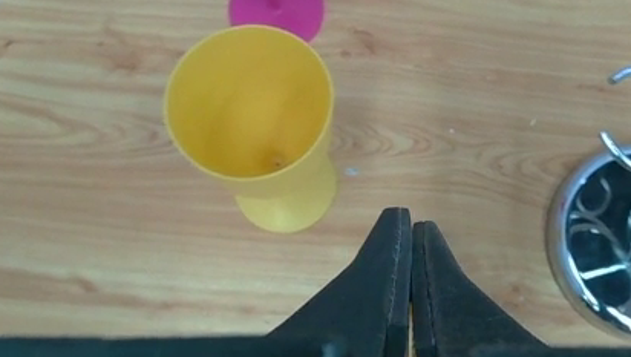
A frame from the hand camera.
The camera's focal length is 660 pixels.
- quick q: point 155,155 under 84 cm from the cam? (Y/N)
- Y
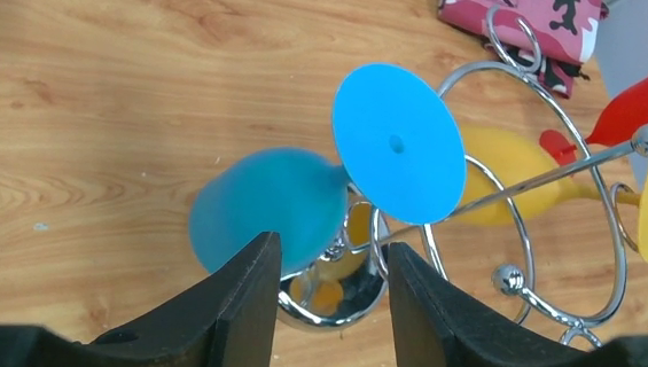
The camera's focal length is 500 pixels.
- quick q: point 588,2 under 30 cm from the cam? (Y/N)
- N
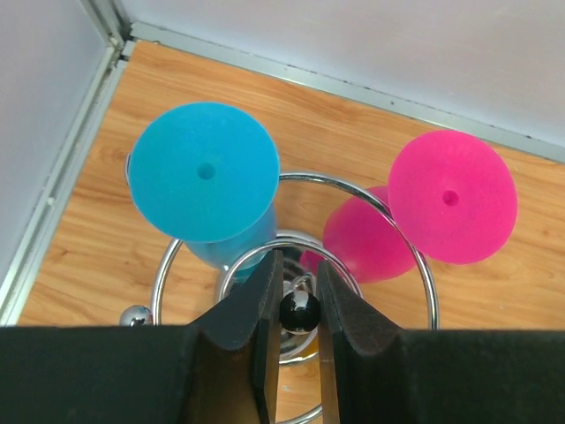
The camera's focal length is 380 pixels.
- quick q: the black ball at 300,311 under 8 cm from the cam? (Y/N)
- N
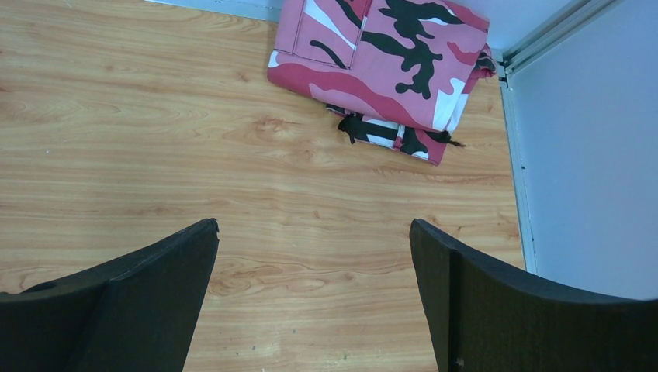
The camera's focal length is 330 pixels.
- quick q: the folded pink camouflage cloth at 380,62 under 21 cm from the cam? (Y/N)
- N
